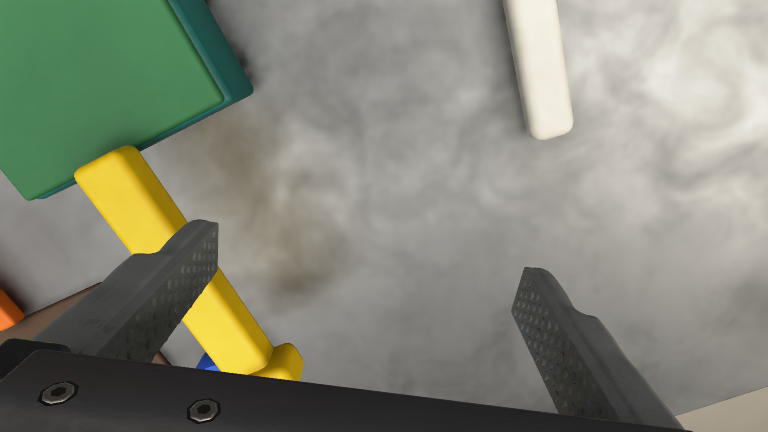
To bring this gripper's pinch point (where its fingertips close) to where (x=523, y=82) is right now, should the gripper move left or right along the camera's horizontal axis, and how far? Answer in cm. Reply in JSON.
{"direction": "right", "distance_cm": 9.0}

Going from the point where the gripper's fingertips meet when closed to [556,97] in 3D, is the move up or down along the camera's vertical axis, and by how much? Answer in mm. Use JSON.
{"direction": "up", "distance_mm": 91}

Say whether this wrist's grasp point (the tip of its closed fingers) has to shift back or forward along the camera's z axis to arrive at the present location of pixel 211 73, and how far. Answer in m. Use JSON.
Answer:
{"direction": "forward", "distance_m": 0.075}

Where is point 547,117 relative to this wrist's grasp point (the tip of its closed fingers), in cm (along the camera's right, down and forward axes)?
(10.6, -8.0, 11.1)

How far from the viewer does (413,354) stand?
1.211 ft

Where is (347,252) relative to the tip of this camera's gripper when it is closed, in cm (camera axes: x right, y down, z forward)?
(-2.3, 0.8, 17.1)

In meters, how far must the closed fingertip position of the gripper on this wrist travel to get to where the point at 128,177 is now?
0.146

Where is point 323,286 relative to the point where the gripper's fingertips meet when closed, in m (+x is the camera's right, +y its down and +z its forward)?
(-0.042, 0.036, 0.182)

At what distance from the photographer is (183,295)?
0.131 metres

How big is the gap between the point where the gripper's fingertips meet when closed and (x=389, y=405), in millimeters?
92

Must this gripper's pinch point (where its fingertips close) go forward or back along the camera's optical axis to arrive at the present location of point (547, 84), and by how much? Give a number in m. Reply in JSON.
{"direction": "forward", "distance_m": 0.104}

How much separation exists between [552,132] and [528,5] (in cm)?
7.6

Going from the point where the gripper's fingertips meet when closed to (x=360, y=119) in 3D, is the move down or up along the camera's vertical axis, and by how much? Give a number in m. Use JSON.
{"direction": "up", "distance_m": 0.084}

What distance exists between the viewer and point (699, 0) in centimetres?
26.9

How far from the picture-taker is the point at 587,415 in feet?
0.355

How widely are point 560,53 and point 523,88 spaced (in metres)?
0.028

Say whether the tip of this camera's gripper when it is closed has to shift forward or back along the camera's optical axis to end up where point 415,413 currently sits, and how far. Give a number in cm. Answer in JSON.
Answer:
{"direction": "back", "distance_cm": 9.2}

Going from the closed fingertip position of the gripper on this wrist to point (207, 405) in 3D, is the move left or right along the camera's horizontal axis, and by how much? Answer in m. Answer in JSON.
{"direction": "left", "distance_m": 0.021}

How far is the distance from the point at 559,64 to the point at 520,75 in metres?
0.023

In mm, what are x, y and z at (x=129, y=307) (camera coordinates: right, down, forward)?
(-60, 22, 105)
